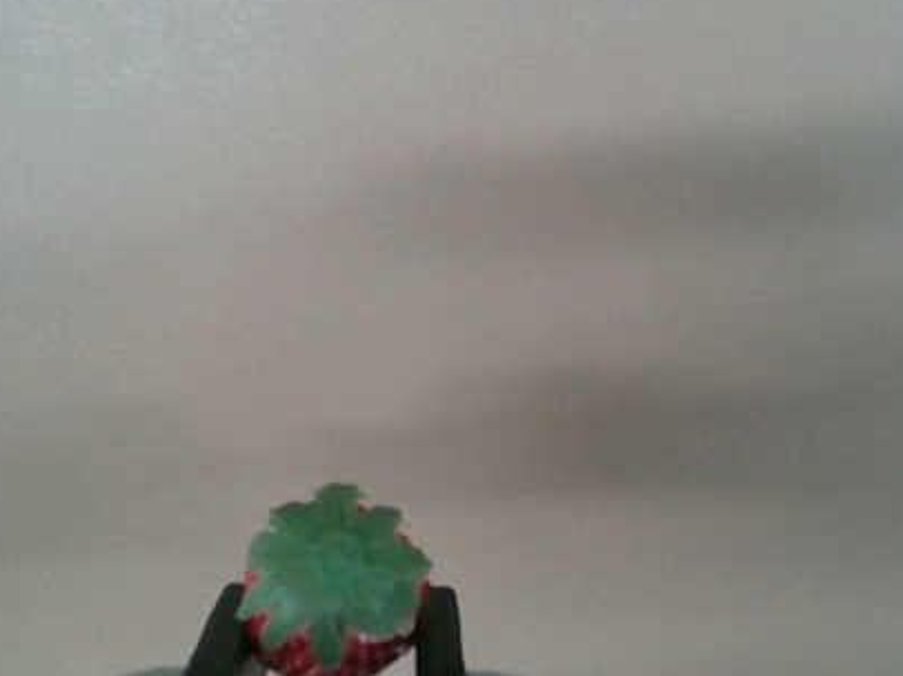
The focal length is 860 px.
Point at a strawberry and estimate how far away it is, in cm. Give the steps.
Location: (336, 583)
Edge pixels: (283, 506), (381, 670)
Size in pixels = sqrt((381 - 283)**2 + (670 - 506)**2) = 191 px
True size ~ 3.3 cm
Distance = focal length * true size / size in pixels = 860 * 3.3 / 191 = 14.9 cm
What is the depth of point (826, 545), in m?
0.284
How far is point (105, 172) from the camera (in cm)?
26.4
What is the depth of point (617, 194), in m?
0.255
